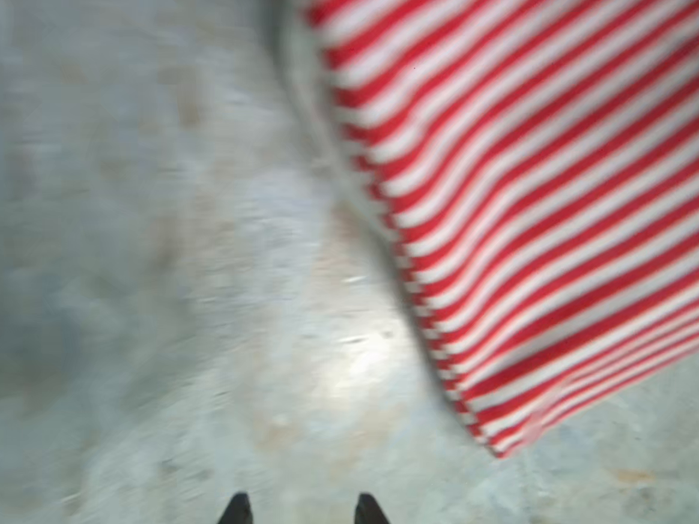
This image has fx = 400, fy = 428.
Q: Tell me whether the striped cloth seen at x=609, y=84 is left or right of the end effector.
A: Right
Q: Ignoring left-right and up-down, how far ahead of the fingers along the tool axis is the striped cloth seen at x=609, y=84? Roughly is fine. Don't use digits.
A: Seven centimetres
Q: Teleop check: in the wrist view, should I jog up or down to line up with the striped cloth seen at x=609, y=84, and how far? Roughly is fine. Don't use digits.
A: Up: eight centimetres
